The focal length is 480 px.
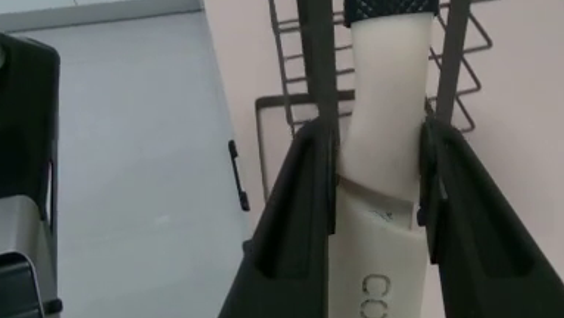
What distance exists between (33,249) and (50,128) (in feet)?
0.41

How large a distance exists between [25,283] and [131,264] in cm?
84.2

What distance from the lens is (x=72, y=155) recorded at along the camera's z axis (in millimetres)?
1395

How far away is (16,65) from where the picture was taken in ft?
1.53

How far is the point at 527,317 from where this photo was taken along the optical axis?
0.219ft

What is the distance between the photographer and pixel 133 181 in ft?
4.31

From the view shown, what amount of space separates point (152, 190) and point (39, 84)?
0.85 meters

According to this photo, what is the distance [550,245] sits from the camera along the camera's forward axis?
0.925 feet

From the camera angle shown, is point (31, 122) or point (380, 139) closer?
point (380, 139)

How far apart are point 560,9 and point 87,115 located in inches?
53.21

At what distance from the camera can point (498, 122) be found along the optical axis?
1.170ft

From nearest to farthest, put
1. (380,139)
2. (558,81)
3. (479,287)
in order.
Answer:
(479,287), (380,139), (558,81)

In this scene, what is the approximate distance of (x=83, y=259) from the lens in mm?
1178

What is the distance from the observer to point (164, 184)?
130.0cm

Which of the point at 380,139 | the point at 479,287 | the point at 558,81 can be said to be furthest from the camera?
the point at 558,81

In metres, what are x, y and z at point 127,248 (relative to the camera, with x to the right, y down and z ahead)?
(-0.355, 0.209, 1.186)

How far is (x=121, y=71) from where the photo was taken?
1623 millimetres

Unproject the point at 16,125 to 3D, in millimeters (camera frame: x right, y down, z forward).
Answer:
(-216, -28, 425)

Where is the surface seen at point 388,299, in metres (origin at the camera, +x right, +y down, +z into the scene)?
(0.028, 0.037, 0.123)

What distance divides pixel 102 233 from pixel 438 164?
122.3 cm

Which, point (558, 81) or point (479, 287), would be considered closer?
point (479, 287)

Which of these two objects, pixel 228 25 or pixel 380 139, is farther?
pixel 228 25

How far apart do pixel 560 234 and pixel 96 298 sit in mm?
1043
